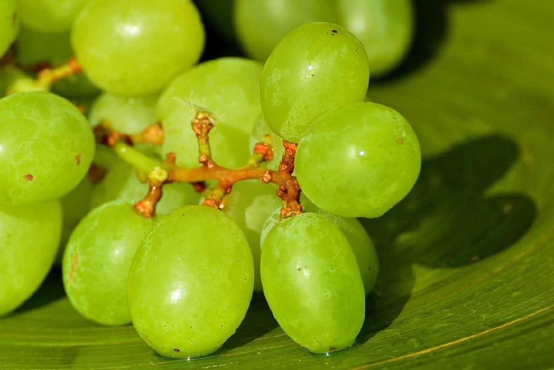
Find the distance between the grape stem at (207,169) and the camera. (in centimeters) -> 14.5 cm
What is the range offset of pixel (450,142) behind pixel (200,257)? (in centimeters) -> 7.4 cm
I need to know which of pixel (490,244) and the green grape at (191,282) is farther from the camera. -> pixel (490,244)
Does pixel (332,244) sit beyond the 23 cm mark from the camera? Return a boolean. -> false
